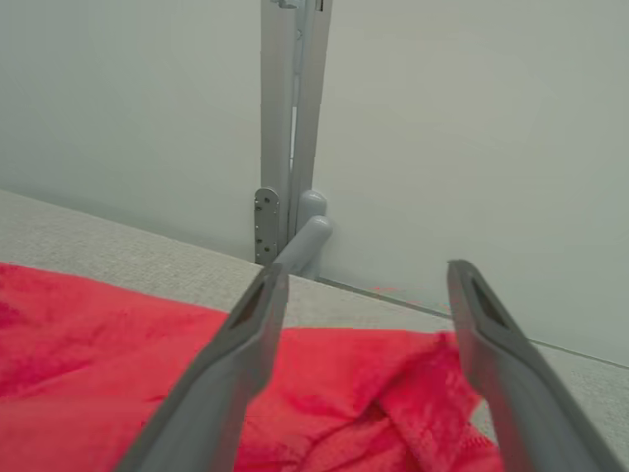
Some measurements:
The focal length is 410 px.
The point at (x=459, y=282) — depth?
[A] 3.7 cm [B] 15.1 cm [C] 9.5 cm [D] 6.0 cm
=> C
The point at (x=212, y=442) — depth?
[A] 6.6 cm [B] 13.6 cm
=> A
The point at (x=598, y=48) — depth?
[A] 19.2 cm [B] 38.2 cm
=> B
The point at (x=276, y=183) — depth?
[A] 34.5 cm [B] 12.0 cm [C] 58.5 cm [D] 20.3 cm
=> C
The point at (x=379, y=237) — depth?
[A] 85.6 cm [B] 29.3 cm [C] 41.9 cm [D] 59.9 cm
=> D
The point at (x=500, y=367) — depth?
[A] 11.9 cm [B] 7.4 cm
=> B
